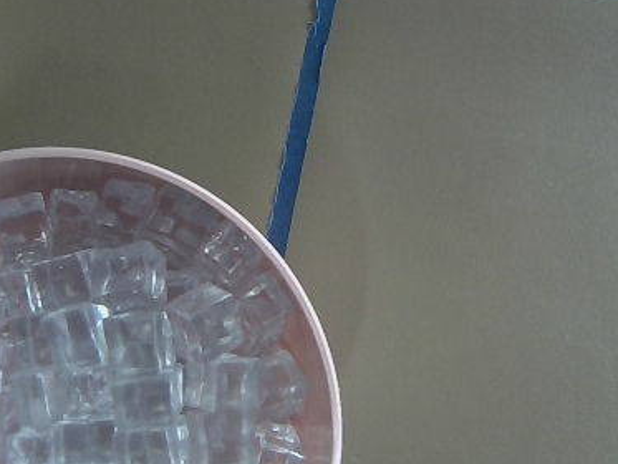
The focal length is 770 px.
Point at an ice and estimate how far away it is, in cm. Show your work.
Position in the image: (19, 219)
Endpoints: (16, 196), (27, 263)
Size in the image = sqrt((27 - 16)^2 + (263 - 196)^2) = 68 px
Real size ≈ 2.8 cm
Distance from the camera = focal length * real size / size in the image = 770 * 2.8 / 68 = 31.7 cm
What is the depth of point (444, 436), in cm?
37.0
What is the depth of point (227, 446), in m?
0.313
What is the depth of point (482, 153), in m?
0.366
